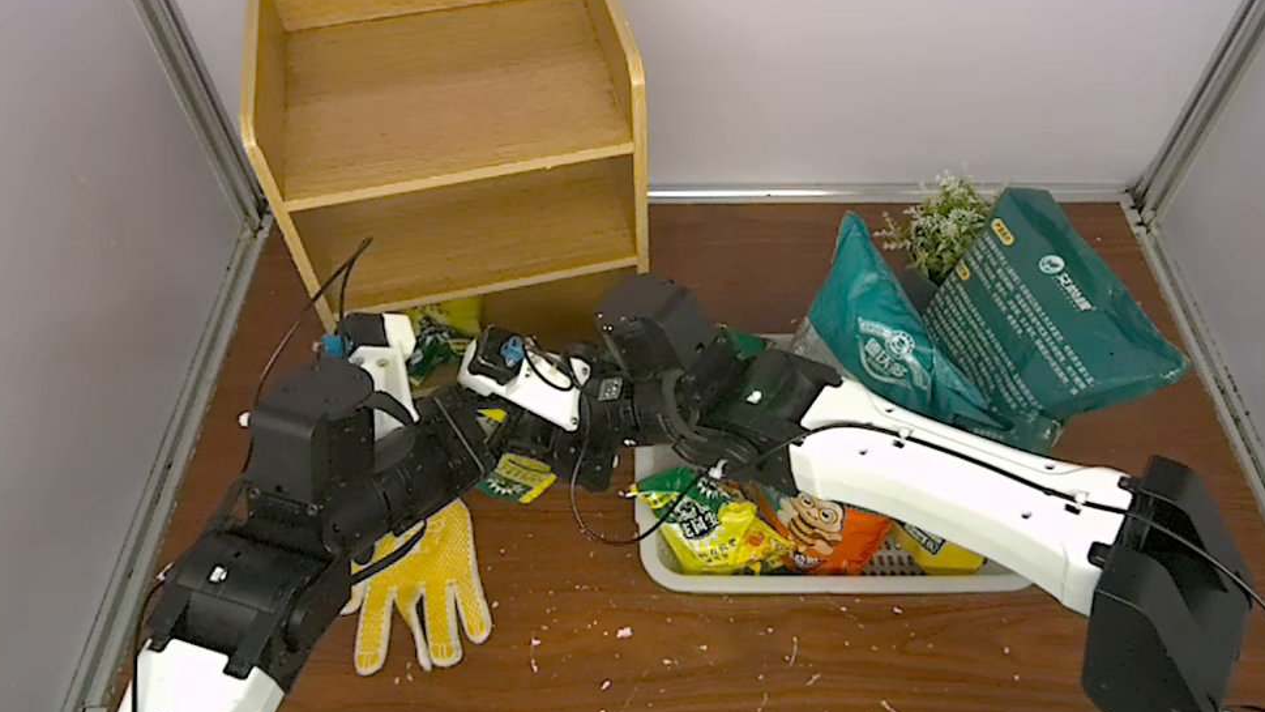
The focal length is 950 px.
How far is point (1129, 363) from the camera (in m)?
0.72
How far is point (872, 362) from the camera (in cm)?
78.3
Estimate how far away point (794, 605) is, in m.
0.89
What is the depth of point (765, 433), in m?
0.57
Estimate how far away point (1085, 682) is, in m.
0.50
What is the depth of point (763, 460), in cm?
58.5
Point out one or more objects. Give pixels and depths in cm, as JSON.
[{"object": "artificial green plant", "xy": [937, 231], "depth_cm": 96.4}, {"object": "large dark green bag", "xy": [1035, 323], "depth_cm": 77.5}]
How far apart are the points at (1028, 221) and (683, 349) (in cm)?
39.6
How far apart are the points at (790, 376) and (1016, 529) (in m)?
0.16
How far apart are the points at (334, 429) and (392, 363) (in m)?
0.13
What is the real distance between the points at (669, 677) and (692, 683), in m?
0.02
